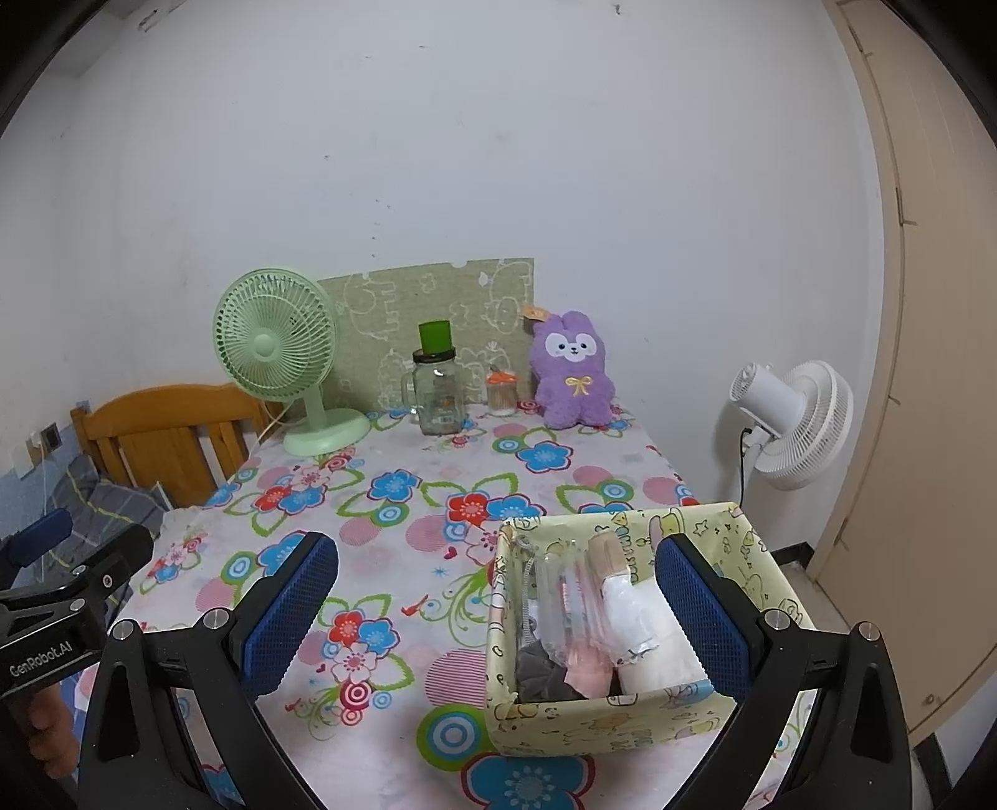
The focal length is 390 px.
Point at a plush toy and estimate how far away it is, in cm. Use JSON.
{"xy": [576, 392], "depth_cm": 62.3}
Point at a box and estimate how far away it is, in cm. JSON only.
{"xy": [683, 709], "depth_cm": 14.4}
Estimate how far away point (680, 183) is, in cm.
59.8
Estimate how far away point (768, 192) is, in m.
0.586
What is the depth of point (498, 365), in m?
0.752
